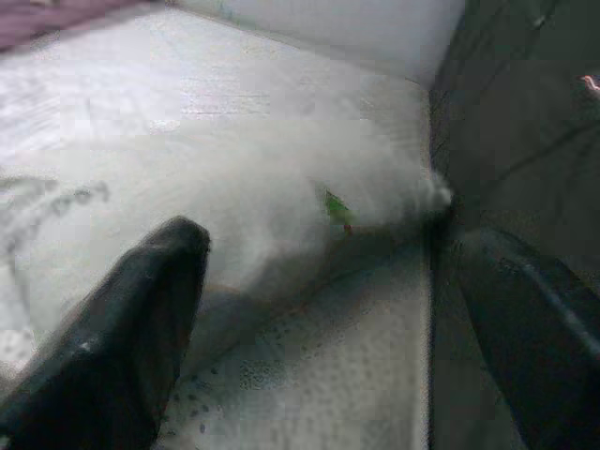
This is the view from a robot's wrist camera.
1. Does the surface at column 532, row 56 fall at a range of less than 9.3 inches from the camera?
nope
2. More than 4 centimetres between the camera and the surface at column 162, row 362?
yep
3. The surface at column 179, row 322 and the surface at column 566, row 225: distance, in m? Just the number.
0.329
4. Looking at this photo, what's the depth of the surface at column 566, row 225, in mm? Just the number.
309
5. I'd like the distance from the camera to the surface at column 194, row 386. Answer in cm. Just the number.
40.1
